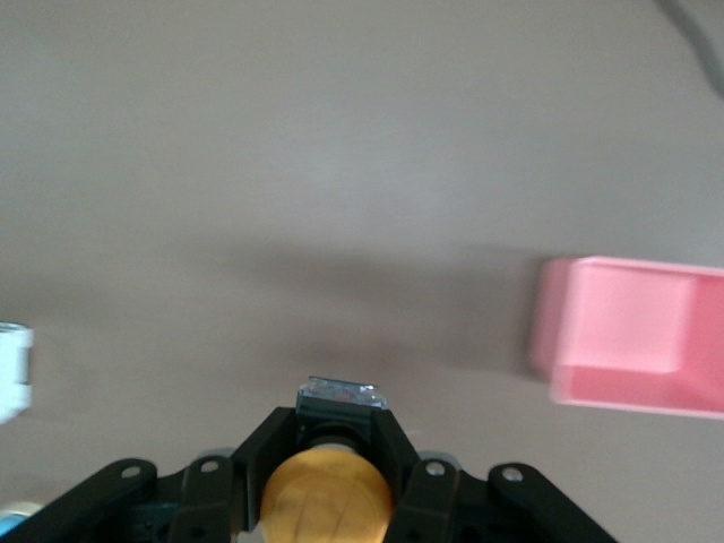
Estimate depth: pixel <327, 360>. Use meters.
Roughly 0.386 meters.
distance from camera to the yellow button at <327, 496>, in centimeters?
12.3 centimeters, roughly.
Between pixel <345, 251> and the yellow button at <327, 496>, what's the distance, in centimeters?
My estimate is 26.3 centimeters.
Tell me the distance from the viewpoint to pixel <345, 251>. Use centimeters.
Pixel <345, 251> sits about 37.3 centimeters away.
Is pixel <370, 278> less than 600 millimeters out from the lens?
Yes
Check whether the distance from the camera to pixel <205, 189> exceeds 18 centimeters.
Yes
